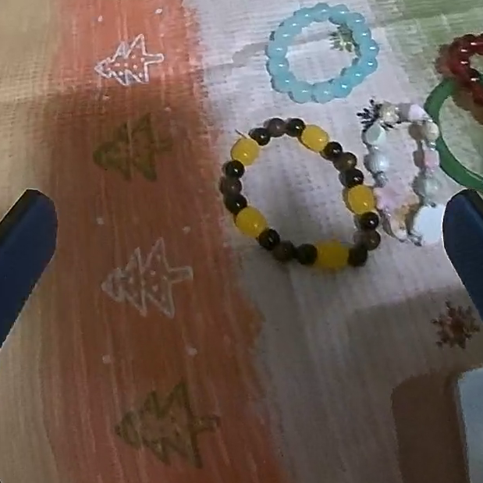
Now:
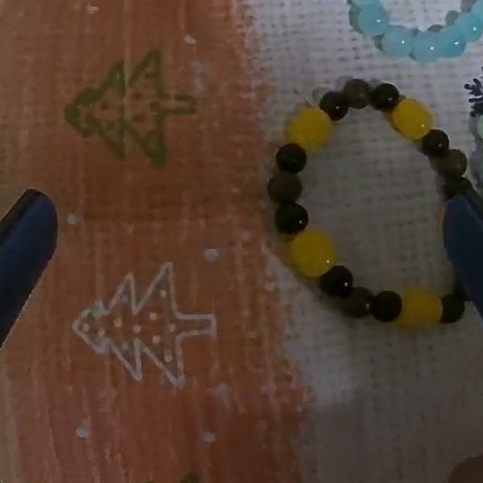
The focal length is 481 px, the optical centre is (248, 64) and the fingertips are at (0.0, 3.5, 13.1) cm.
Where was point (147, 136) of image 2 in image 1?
[144, 165]
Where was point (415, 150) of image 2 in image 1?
[321, 158]
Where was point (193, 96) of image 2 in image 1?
[171, 140]
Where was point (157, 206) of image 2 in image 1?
[152, 205]
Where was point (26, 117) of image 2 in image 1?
[68, 164]
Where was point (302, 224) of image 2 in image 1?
[241, 206]
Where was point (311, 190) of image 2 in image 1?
[249, 187]
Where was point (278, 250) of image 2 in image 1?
[229, 223]
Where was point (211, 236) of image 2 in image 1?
[186, 219]
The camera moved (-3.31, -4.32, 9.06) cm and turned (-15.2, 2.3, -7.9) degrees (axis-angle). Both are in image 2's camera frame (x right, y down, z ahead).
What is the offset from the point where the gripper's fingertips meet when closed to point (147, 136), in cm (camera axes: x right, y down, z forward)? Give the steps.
Match in image 1: (144, 165)
Lens distortion: small
Without the rotation = (144, 165) rotated by (15.2, -2.3, 7.9) degrees = (121, 20)
Shift in y = 20 - 136 = -116 px
Pixels from centre = 20 - 64 = -44 px
Depth = (focal length × move down - pixels from centre × move ahead) / shift = (481 × (-4.32) - (-44) × 9.06) / (-116) = (-2077.92 - (-398.64)) / (-116) = -1679.28 / (-116) = 14.5 cm
Right of the camera = (x - centre x) × depth / focal length = (147 - 248) × 14.5 / 481 = -3.0 cm
Down from the camera = (y - centre y) × depth / focal length = (136 - 64) × 14.5 / 481 = 2.2 cm
From the fingertips = (right, down, depth) - fingertips = (-3.0, 2.2, 14.5) - (0.0, 3.5, 13.1) = (-3.0, -1.3, 1.4) cm
Between the fingers? no
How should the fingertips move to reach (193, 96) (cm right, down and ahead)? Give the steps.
Match in image 1: (171, 140)
Lens distortion: small
Without the rotation = (171, 140) rotated by (15.2, -2.3, 7.9) degrees = (150, -1)
Shift in y = -1 - 96 = -97 px
Pixels from centre = -1 - 64 = -65 px
Depth = (focal length × move down - pixels from centre × move ahead) / shift = (481 × (-4.32) - (-65) × 9.06) / (-97) = (-2077.92 - (-588.9)) / (-97) = -1489.02 / (-97) = 15.4 cm
Right of the camera = (x - centre x) × depth / focal length = (193 - 248) × 15.4 / 481 = -1.8 cm
Down from the camera = (y - centre y) × depth / focal length = (96 - 64) × 15.4 / 481 = 1.0 cm
From the fingertips = (right, down, depth) - fingertips = (-1.8, 1.0, 15.4) - (0.0, 3.5, 13.1) = (-1.8, -2.5, 2.3) cm
Between the fingers? no
